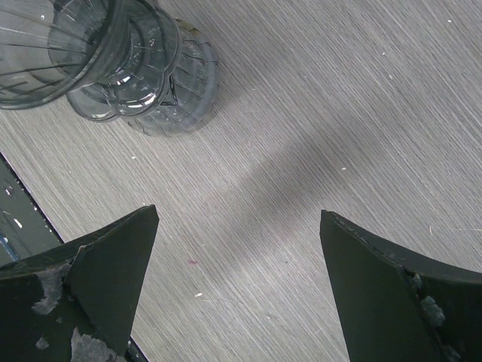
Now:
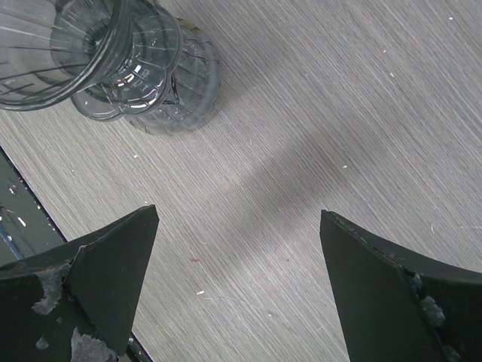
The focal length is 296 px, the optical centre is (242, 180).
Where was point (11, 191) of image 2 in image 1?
[7, 192]
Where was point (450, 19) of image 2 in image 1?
[449, 21]
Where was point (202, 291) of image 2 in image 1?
[200, 293]
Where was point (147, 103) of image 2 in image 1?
[143, 104]
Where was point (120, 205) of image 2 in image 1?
[117, 206]
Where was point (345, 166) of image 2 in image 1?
[344, 168]
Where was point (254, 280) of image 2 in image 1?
[253, 283]
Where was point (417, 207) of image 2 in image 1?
[416, 209]
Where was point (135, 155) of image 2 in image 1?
[133, 157]
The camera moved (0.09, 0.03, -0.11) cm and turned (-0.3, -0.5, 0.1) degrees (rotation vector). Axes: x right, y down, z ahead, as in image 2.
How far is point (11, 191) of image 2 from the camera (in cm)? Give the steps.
Same point in image 1: (7, 192)
Lens distortion: small
Corrected for the turn = (7, 192) rotated by (0.3, 0.5, -0.1) degrees = (11, 191)
Parallax in x = 11 − 11 = 0 px, too small to triangulate
Depth by eye ≈ 34.0 cm
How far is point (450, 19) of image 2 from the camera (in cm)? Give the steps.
Same point in image 1: (449, 21)
Lens distortion: small
Corrected for the turn = (449, 21) rotated by (0.3, 0.5, -0.1) degrees = (453, 18)
Parallax in x = 453 − 450 = 3 px, too small to triangulate
Depth by eye ≈ 25.1 cm
